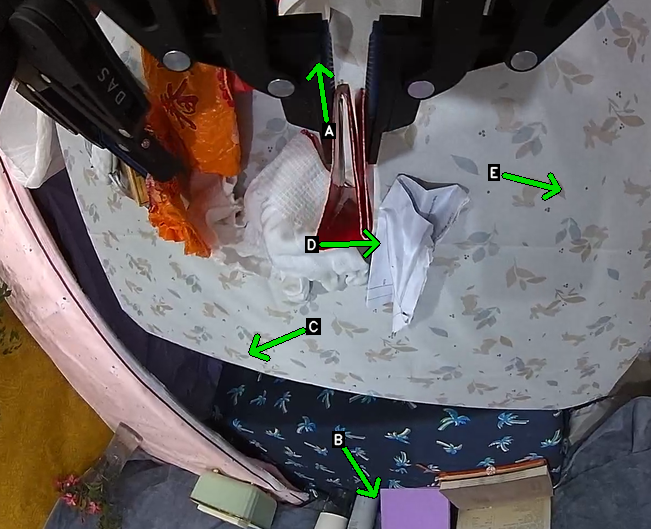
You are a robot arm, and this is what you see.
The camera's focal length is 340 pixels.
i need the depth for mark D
23.8cm
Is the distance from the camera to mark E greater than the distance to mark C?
no
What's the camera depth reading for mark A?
7.1cm
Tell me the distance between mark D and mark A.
17.4cm
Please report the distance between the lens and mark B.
69.3cm
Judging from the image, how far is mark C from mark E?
35.5cm
